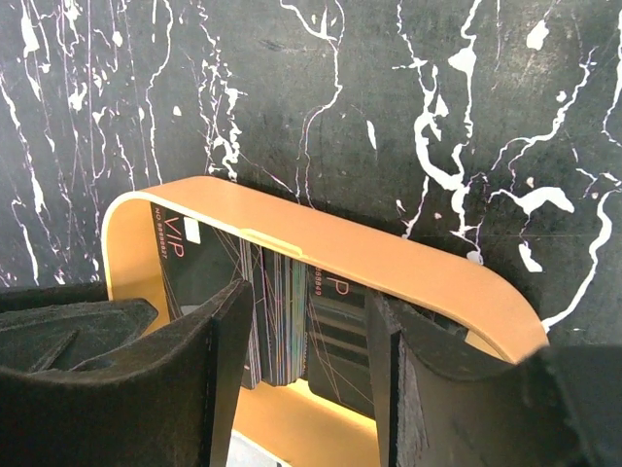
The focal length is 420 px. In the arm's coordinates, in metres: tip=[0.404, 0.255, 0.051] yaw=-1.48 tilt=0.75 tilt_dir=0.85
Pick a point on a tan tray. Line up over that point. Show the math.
Tan tray: pixel (311, 432)
Going straight down, the gripper lands at: (352, 255)
Offset right in the image ≈ -0.006 m
Offset up in the image ≈ -0.080 m
Image right, in the arm's axes = (cos(yaw), sin(yaw)) = (cos(-1.48), sin(-1.48)) = (0.091, -0.996)
Image up, in the arm's axes = (-sin(yaw), cos(yaw)) = (0.996, 0.091)
Move = offset right · image right + offset up · image up = -0.006 · (0.091, -0.996) + (-0.080) · (0.996, 0.091) = (-0.080, -0.001) m
New position = tip + move = (0.404, 0.255) + (-0.080, -0.001) = (0.324, 0.254) m
Distance to move = √((-0.080)² + (-0.001)²) = 0.080 m
Lined up before moving (within 0.02 m)? 0.080 ≥ 0.02, so no
